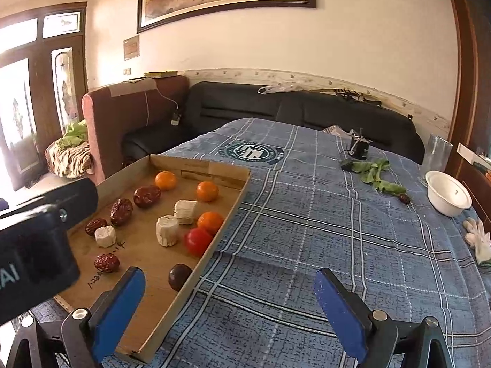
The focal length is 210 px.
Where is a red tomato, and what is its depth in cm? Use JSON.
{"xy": [198, 241], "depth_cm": 22.3}
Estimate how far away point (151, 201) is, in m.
0.295
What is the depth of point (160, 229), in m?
0.223
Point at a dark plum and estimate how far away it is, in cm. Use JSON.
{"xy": [179, 276], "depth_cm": 18.5}
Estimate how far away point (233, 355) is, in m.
0.149
